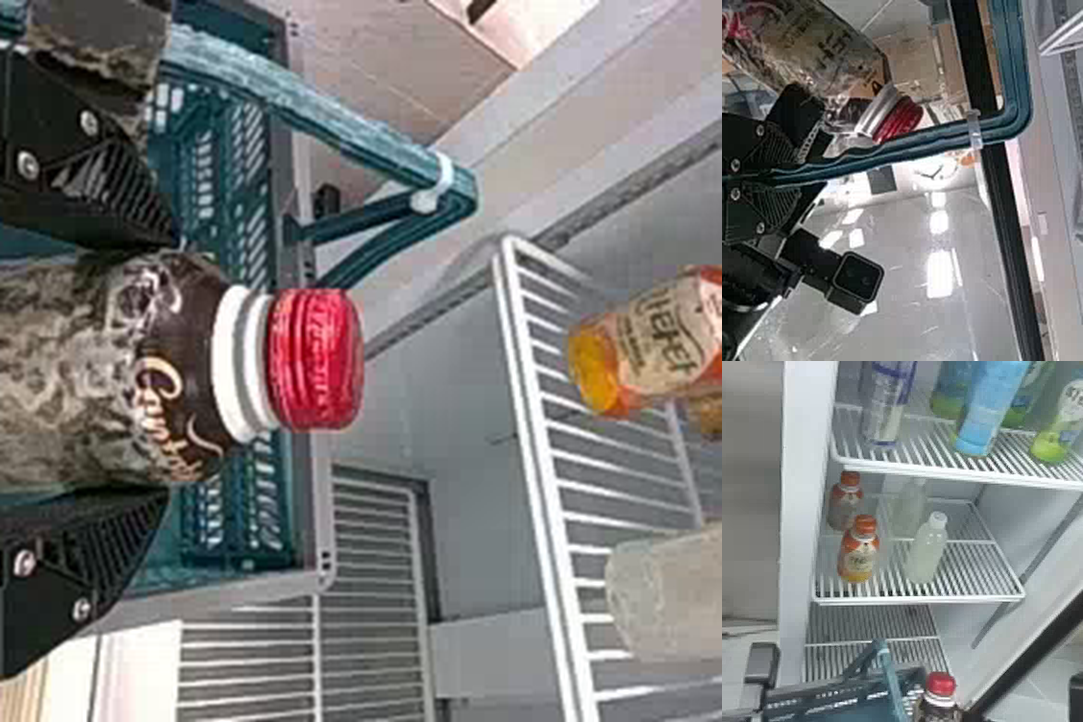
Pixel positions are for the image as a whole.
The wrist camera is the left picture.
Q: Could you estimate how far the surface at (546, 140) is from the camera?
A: roughly 34.5 cm
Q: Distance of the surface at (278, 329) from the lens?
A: roughly 17.8 cm
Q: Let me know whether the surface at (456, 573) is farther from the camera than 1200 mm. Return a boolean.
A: false
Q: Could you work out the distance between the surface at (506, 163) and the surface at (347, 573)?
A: roughly 58.2 cm
